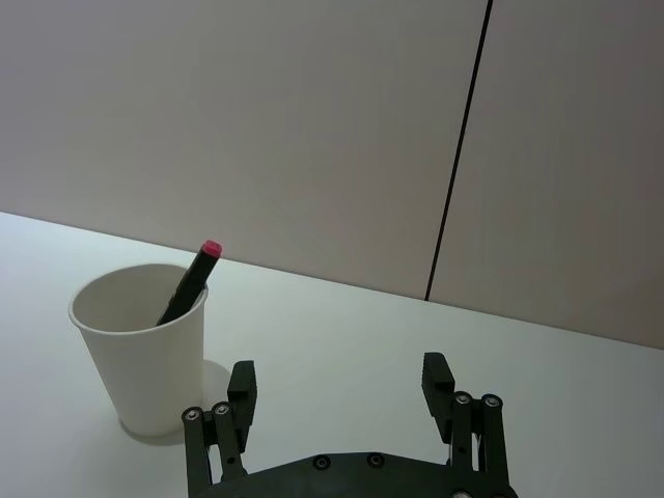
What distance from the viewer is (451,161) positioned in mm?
417

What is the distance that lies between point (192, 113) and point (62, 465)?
36.0 centimetres

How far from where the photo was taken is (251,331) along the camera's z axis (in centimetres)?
43.0

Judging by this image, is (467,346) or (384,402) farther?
(467,346)

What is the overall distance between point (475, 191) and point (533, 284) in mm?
128

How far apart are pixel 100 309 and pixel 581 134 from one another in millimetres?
432

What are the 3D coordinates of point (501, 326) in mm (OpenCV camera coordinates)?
(197, 88, 468)

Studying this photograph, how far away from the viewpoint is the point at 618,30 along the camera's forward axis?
329mm

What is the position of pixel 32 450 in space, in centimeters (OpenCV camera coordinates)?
(-22.1, 15.0, 30.1)

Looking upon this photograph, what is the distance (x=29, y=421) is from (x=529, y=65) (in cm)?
51.3

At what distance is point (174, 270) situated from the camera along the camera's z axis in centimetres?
31.8

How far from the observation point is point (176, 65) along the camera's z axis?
447 millimetres

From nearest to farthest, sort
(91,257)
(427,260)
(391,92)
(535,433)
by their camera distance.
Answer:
1. (535,433)
2. (391,92)
3. (427,260)
4. (91,257)

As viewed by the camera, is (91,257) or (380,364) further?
(91,257)

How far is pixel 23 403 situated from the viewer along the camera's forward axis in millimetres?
334

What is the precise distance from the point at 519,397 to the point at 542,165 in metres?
0.222

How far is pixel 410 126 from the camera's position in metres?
0.413

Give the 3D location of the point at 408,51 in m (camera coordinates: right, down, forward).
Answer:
(0.074, -0.187, 0.382)

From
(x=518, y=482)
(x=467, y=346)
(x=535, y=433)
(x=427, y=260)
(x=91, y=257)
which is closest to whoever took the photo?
(x=518, y=482)

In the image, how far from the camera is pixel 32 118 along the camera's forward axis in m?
0.526

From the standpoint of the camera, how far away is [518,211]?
420mm

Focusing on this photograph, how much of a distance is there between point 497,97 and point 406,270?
21.1 centimetres

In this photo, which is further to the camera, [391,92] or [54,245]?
[54,245]
